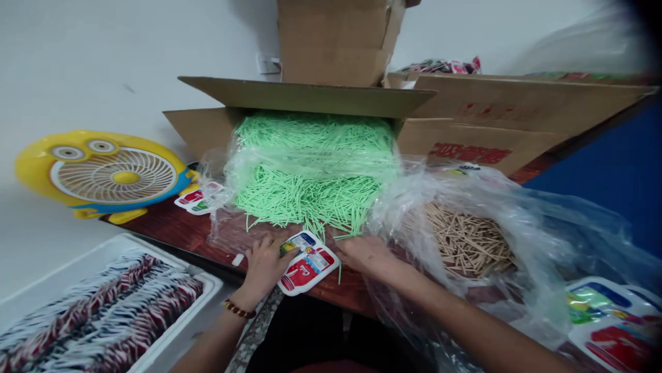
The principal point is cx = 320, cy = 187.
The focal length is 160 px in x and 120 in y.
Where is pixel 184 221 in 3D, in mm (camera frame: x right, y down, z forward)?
(-388, 128, 464)

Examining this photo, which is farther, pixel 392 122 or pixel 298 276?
pixel 392 122

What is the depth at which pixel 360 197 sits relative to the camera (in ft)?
1.580

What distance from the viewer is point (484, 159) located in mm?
599

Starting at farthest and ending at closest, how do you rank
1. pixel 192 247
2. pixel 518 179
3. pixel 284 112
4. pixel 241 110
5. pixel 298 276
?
pixel 518 179
pixel 284 112
pixel 241 110
pixel 192 247
pixel 298 276

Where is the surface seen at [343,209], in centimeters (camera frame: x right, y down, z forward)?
(6.6, 8.4, 47.3)

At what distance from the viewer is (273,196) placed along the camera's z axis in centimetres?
47.3

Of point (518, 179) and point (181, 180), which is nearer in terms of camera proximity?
point (181, 180)

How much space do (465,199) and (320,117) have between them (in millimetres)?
547

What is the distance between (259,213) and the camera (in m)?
0.447

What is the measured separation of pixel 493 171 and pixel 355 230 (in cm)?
53.7

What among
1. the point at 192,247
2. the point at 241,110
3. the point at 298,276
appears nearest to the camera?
the point at 298,276

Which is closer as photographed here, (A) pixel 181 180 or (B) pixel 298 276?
(B) pixel 298 276

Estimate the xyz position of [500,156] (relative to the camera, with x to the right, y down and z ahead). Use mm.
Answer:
(639, -148, 577)

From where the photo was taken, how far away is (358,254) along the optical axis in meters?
0.275

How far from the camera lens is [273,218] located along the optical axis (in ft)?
1.450

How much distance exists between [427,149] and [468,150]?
156mm

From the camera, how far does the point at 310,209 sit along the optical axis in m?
0.469

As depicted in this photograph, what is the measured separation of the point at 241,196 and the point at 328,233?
29.4 centimetres

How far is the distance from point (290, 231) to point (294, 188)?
15.3 centimetres

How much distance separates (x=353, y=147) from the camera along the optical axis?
20.31 inches

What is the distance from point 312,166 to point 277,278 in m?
0.366

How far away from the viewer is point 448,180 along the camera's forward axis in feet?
1.586
